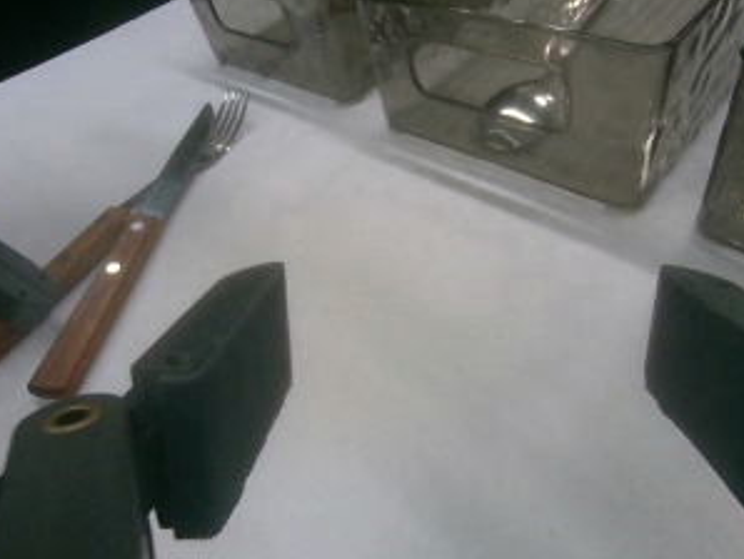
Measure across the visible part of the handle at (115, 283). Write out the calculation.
Physical size: about 9.6 cm
Endpoints: (47, 395), (155, 218)
Apparent size = sqrt((155 - 47)^2 + (395 - 218)^2) = 207 px
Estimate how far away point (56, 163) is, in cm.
34.5
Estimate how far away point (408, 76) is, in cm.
26.9
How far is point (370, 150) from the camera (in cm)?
29.8
